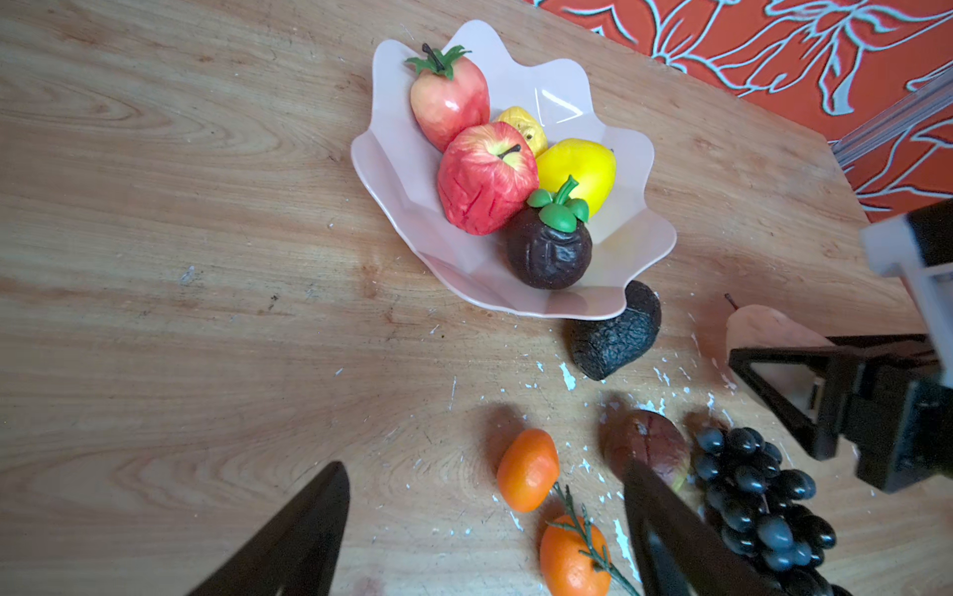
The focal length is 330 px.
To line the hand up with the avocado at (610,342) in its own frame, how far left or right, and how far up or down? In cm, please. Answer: Move the gripper 9.2 centimeters right and 5.1 centimeters down.
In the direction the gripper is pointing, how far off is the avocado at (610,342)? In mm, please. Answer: Still 134 millimeters.
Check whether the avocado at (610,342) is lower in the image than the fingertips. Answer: No.
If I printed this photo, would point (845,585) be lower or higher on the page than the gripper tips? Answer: In the photo, point (845,585) appears lower than the gripper tips.
